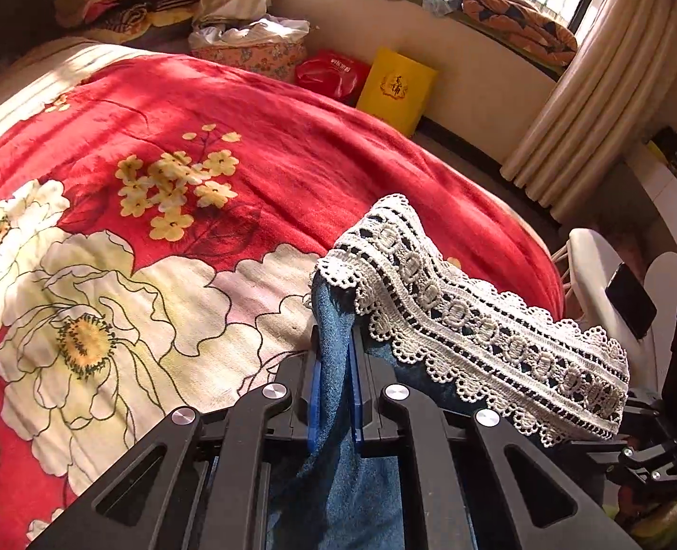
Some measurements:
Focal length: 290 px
What's nearer the camera in this picture, the spot at column 227, row 181 or the spot at column 409, row 108?
A: the spot at column 409, row 108
B: the spot at column 227, row 181

B

What's the z-distance of the yellow bag at column 395, row 90 from the camera?
A: 53.8 cm
B: 107.7 cm
C: 76.1 cm

B

Where along the depth axis is the red bag at column 329, row 73, counting from the camera?
A: 115.6 cm
B: 469.8 cm
C: 294.4 cm
D: 184.5 cm

A

What's the camera's distance to the red floral blanket at column 143, row 209?
A: 8.5 cm
B: 17.1 cm
C: 34.4 cm
D: 4.2 cm

B

How far away does the spot at column 284, row 257 sit from the point where this was shot?
A: 31.8 cm
B: 17.5 cm

B

So how far away from us is the spot at column 530, row 196 in this picture?
A: 52.4 cm
B: 25.8 cm
C: 215.7 cm
D: 106.3 cm

D

Say whether the spot at column 118, row 98 sits closer to the lens than the floral basket at column 249, row 50 does.
A: Yes
B: No

A

